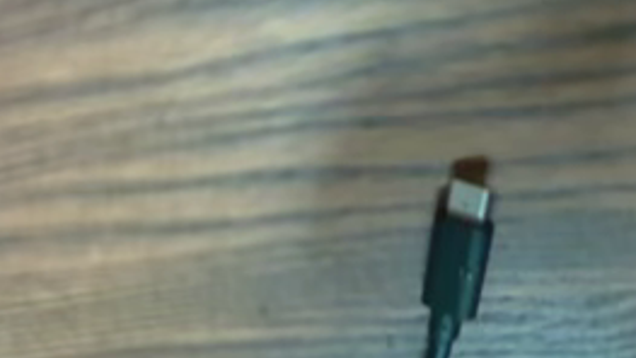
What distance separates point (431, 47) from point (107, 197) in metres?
0.079

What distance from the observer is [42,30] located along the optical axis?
0.170 meters

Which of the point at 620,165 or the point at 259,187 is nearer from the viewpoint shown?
the point at 620,165

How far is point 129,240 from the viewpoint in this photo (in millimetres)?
179

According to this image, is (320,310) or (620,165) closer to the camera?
(620,165)

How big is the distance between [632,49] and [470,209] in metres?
0.043

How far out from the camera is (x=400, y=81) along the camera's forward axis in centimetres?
15.3

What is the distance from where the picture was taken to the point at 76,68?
0.170m

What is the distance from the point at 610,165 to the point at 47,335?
135mm

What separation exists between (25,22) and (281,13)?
5.5 cm

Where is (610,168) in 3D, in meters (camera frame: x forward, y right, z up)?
(0.148, 0.056, 0.002)

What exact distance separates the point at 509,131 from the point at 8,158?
0.360ft

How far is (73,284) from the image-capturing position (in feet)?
0.611

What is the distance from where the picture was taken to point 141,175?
0.174 m

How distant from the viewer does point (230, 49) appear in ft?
0.527

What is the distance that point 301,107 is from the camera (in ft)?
0.526

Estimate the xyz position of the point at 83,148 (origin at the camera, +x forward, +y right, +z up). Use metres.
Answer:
(0.175, -0.050, 0.006)

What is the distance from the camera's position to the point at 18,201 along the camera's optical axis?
0.601ft

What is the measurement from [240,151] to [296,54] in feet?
0.078

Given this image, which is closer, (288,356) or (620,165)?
(620,165)

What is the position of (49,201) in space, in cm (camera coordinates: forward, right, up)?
(18.1, -6.0, -0.6)
